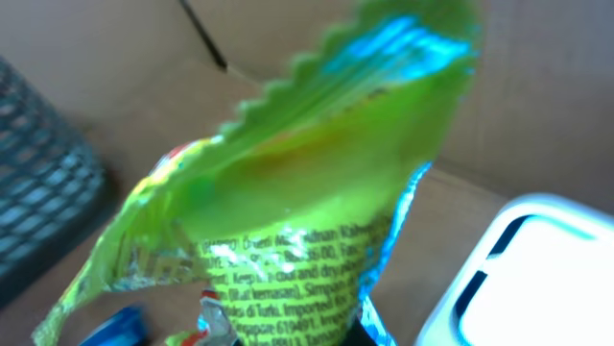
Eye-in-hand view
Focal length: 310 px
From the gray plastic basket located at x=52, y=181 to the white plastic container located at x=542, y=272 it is 503 millimetres.
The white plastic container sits 163 millimetres from the camera.
